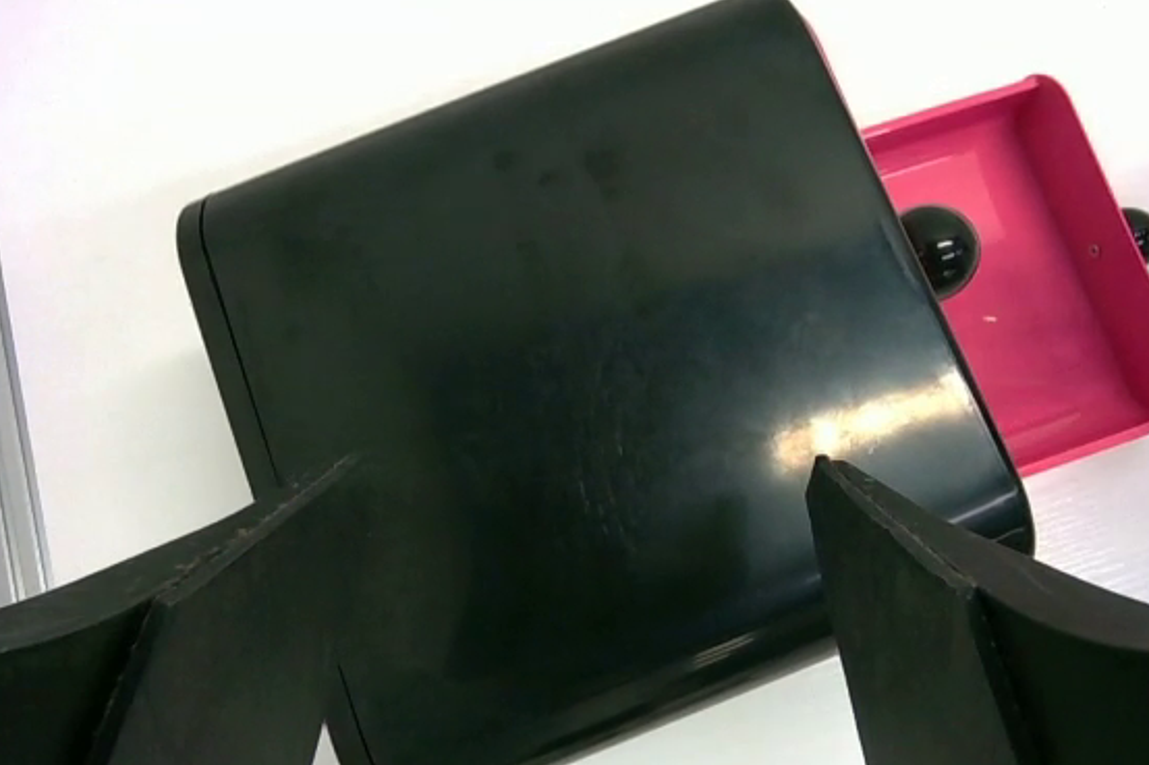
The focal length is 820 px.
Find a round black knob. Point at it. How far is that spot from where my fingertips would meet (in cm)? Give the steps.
Where the fingertips would meet: at (586, 475), depth ≈ 14.9 cm
Round black knob: at (944, 243), depth ≈ 24.1 cm
Forward = object depth − fingertip depth = 24.1 − 14.9 = 9.2 cm
Right of the fingertips ≈ 10.2 cm
Down from the fingertips ≈ -5.7 cm
Distance = √(forward² + right² + down²) = √(9.2² + 10.2² + (-5.7)²) = 14.9 cm
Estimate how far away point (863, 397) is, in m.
0.213
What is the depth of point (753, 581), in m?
0.208
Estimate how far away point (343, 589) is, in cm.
13.6
